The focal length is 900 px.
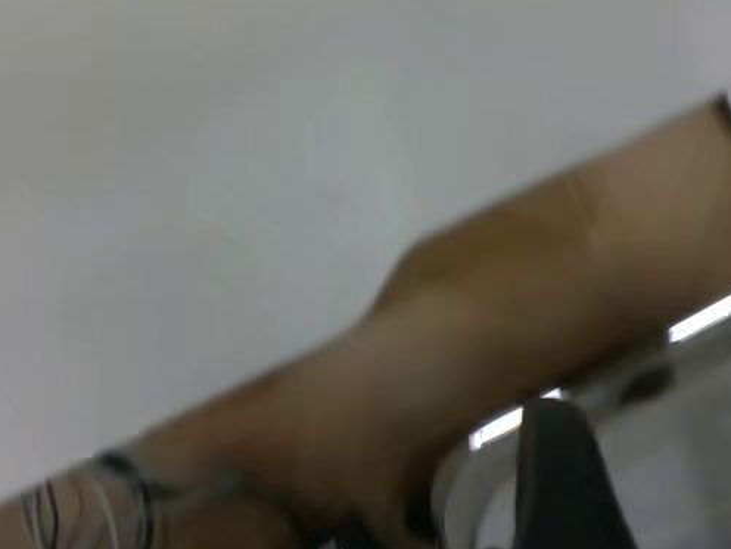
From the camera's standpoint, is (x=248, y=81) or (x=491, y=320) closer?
(x=248, y=81)

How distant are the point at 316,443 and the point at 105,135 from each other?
918 mm

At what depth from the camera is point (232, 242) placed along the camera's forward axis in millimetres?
435

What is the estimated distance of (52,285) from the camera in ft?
1.409

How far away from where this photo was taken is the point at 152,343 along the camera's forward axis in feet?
1.410

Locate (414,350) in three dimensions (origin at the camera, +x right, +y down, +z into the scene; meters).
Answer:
(0.072, 0.111, 1.318)

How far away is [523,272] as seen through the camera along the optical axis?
134.5cm

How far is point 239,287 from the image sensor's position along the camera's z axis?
43.3cm

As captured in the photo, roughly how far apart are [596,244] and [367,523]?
533mm

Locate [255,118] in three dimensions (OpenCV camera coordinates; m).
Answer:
(-0.053, -0.076, 0.440)

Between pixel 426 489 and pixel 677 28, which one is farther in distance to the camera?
pixel 426 489

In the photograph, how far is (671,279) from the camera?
1.371 m

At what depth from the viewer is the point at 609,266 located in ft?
4.463

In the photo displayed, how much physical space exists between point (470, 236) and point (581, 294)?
0.188 meters

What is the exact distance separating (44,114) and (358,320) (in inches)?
7.05

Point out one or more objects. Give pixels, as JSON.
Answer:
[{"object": "brown wooden band", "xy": [492, 319]}]

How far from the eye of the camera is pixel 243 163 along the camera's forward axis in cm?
43.8
